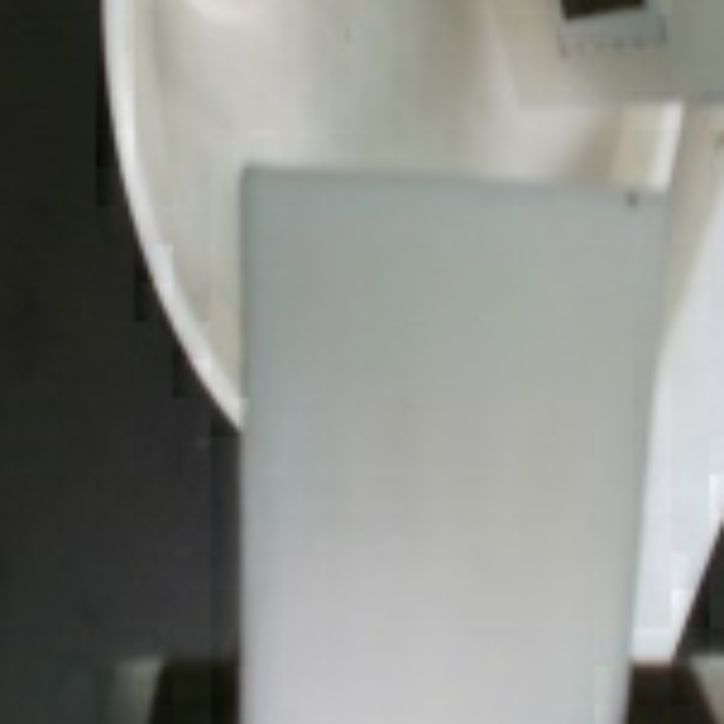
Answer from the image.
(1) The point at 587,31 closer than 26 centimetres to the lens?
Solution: yep
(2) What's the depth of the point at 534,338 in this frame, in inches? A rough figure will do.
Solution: About 3 inches from the camera.
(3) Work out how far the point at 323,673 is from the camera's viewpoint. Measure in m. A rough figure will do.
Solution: About 0.08 metres.
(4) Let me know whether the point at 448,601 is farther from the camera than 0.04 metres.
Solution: yep
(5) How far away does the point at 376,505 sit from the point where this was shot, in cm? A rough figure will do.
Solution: I'd estimate 7 centimetres.
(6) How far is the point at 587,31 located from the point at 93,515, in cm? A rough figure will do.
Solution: Just about 12 centimetres.
